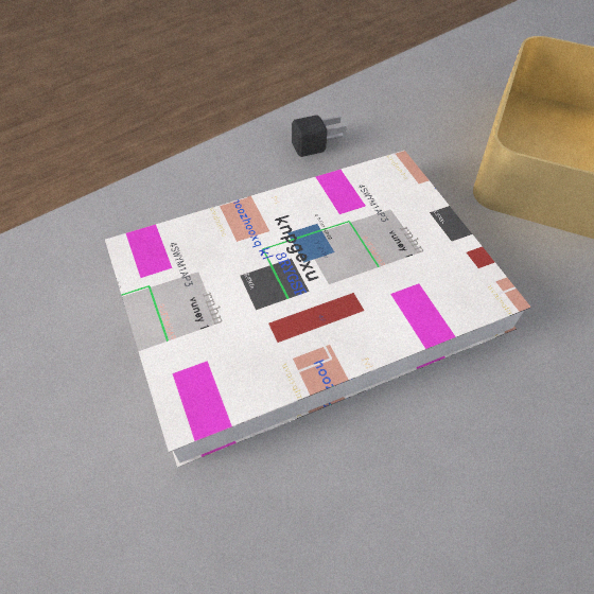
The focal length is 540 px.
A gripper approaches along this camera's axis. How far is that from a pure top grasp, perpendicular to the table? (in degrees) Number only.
34
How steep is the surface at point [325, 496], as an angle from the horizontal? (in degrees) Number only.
0
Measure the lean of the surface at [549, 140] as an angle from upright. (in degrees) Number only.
90
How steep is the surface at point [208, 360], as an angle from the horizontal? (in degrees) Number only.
0
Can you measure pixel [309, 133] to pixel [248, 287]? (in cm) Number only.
16
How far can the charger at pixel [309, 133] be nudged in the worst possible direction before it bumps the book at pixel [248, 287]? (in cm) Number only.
5
